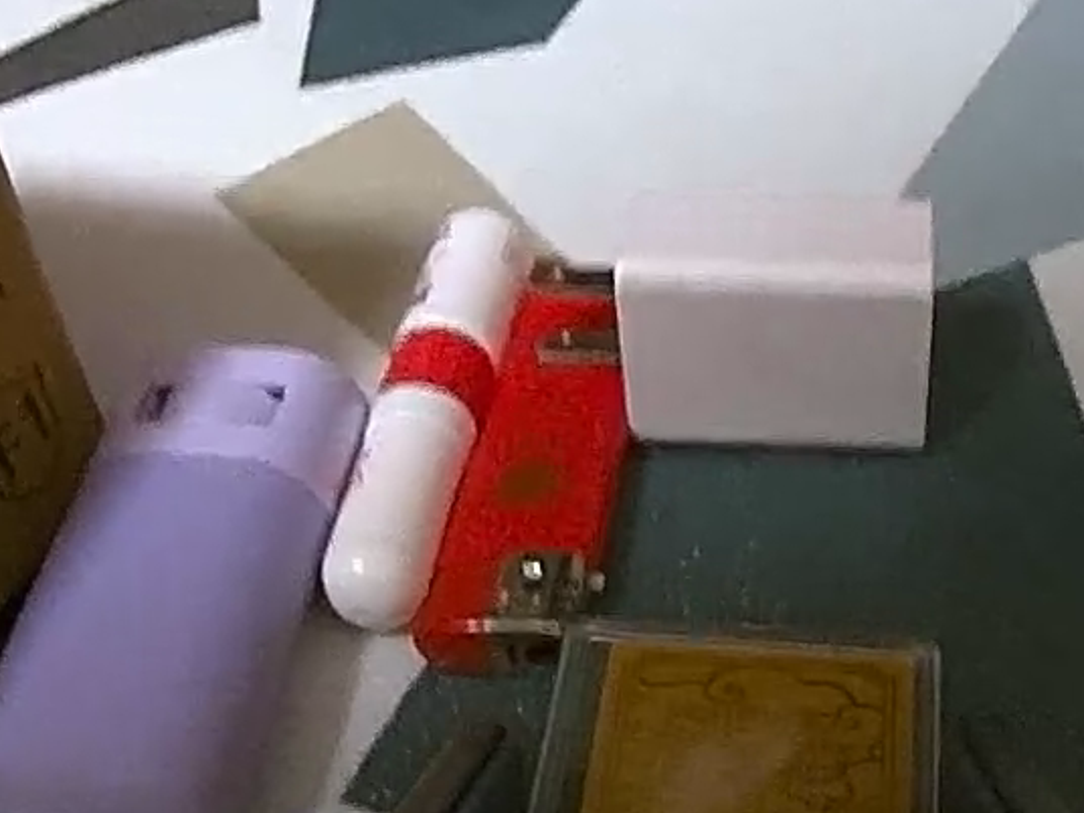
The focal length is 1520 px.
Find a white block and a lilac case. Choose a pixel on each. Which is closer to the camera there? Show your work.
White block: pixel (773, 320), depth ≈ 22.3 cm
Lilac case: pixel (120, 731), depth ≈ 17.6 cm
Comparison: 17.6 < 22.3
Closer: lilac case
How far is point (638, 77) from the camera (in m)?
0.33
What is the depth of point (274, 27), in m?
0.36
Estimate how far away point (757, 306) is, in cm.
22.2
